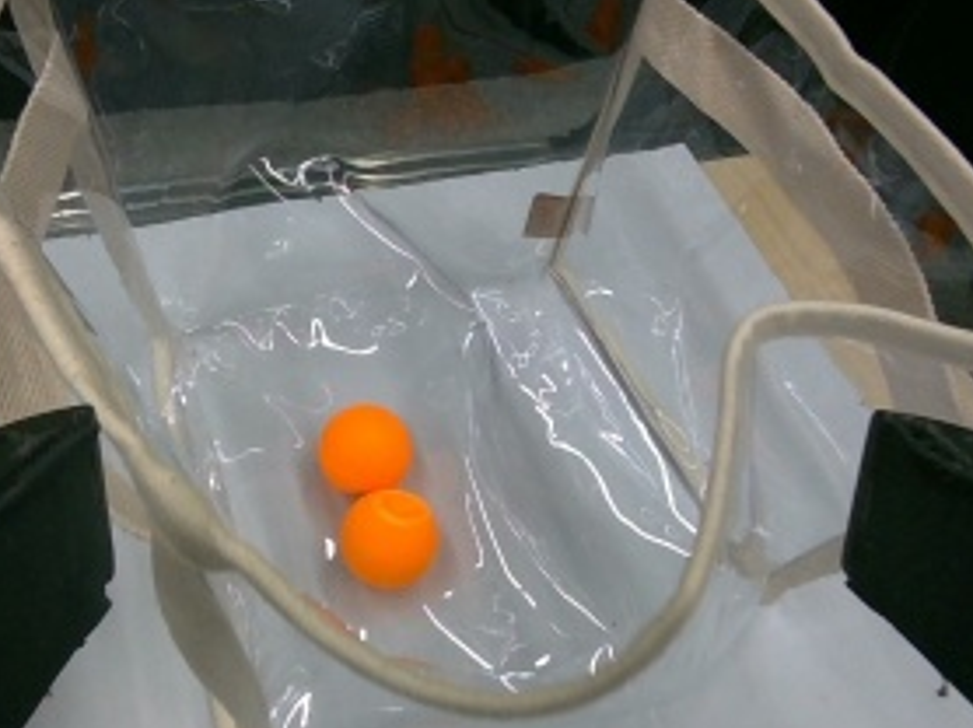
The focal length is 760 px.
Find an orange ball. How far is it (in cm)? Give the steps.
Pixel: (390, 530)
Opposite edges: (341, 540), (439, 540)
Size in pixels = 439 - 341 = 98 px
Physical size ~ 3.9 cm
Depth = focal length * physical size / size in pixels = 760 * 3.9 / 98 = 30.2 cm
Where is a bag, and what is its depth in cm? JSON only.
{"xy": [544, 239], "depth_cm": 40.3}
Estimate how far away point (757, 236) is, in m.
0.435
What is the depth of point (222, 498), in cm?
33.0
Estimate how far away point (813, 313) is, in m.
0.162
